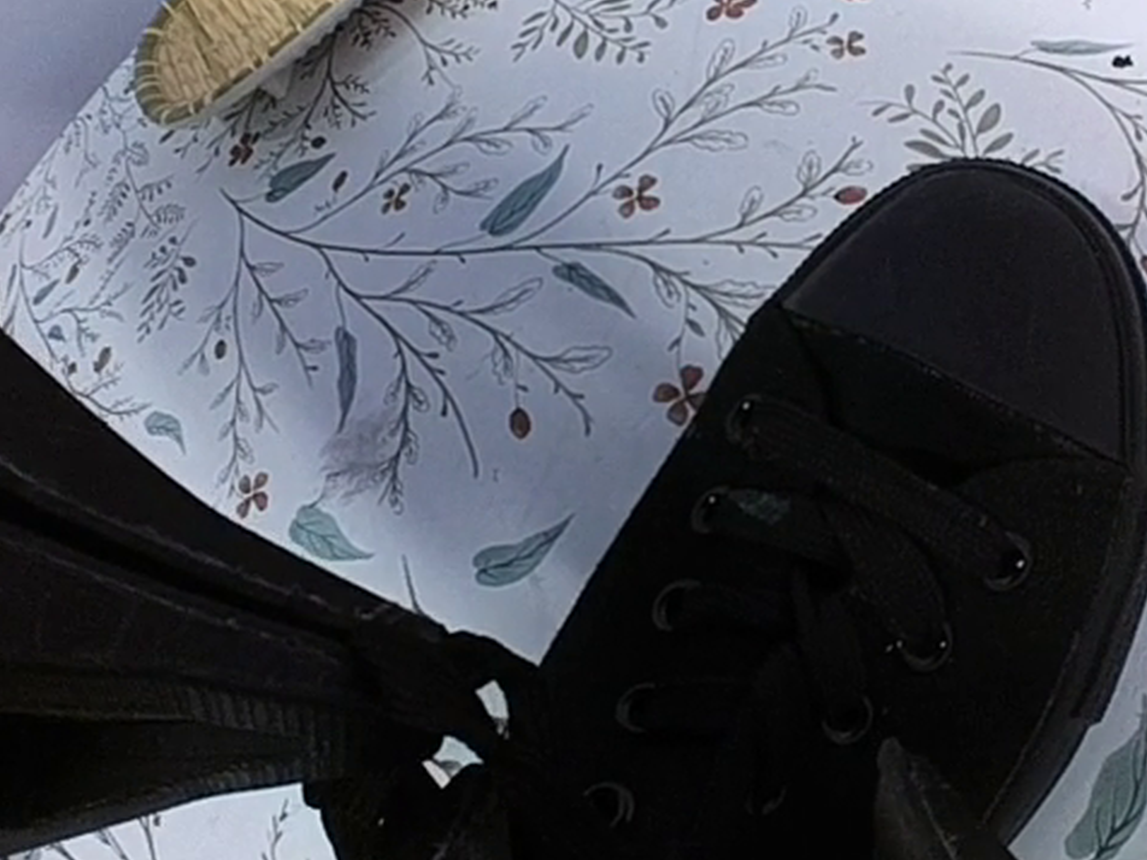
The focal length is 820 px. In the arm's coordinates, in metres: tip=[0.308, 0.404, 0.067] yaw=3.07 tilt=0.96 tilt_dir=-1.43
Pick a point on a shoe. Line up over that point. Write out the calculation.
Shoe: pixel (895, 538)
Where the gripper would land: (707, 797)
Offset right in the image ≈ 0.028 m
Offset up in the image ≈ 0.035 m
Image right, in the arm's axes = (cos(yaw), sin(yaw)) = (cos(3.07), sin(3.07)) = (-0.997, 0.072)
Image up, in the arm's axes = (-sin(yaw), cos(yaw)) = (-0.072, -0.997)
Move = offset right · image right + offset up · image up = 0.028 · (-0.997, 0.072) + 0.035 · (-0.072, -0.997) = (-0.030, -0.033) m
Goal = tip + move = (0.308, 0.404) + (-0.030, -0.033) = (0.278, 0.371) m
Length of the move = √((-0.030)² + (-0.033)²) = 0.045 m
Already lined up (within 0.02 m)? 0.045 ≥ 0.02, so no
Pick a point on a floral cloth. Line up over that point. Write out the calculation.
Floral cloth: pixel (418, 304)
Where the gripper would land: (707, 797)
Offset right in the image ≈ -0.096 m
Offset up in the image ≈ 0.129 m
Image right, in the arm's axes = (cos(yaw), sin(yaw)) = (cos(3.07), sin(3.07)) = (-0.997, 0.072)
Image up, in the arm's axes = (-sin(yaw), cos(yaw)) = (-0.072, -0.997)
Move = offset right · image right + offset up · image up = -0.096 · (-0.997, 0.072) + 0.129 · (-0.072, -0.997) = (0.086, -0.136) m
Goal = tip + move = (0.308, 0.404) + (0.086, -0.136) = (0.394, 0.268) m
Length of the move = √(0.086² + (-0.136)²) = 0.161 m
Already lined up (within 0.02 m)? 0.161 ≥ 0.02, so no
